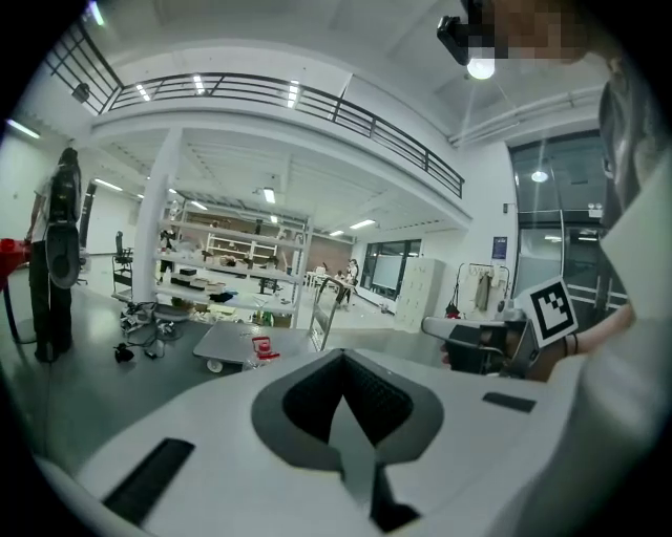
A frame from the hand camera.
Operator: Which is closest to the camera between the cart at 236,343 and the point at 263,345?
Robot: the point at 263,345
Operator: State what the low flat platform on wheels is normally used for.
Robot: moving heavy or bulky items
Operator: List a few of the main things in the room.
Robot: shelves, platform trolley, lockers, clothes rack, people, upper railing
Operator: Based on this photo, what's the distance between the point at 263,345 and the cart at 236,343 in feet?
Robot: 2.1ft
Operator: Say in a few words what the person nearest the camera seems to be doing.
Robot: holding a device with a square marker
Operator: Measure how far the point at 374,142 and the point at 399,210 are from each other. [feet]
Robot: 6.8ft
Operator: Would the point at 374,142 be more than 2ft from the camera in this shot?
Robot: yes
